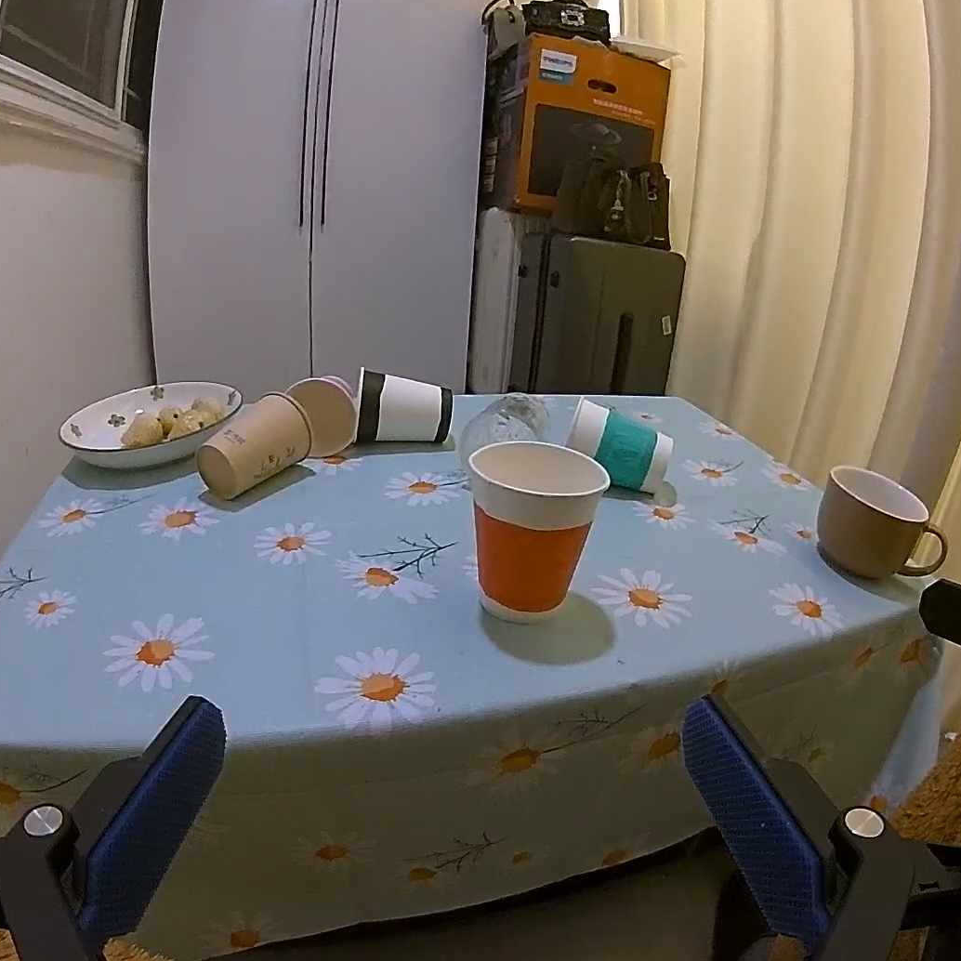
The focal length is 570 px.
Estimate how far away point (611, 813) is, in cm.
36.6
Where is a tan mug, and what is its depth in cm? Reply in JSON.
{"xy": [870, 522], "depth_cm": 36.4}
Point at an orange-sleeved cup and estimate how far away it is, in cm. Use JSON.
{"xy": [539, 527], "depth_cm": 29.5}
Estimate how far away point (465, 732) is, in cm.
27.4
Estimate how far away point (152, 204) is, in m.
1.294
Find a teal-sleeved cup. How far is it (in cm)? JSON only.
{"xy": [627, 447], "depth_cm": 47.1}
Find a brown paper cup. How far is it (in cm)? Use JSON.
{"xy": [266, 439], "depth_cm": 44.3}
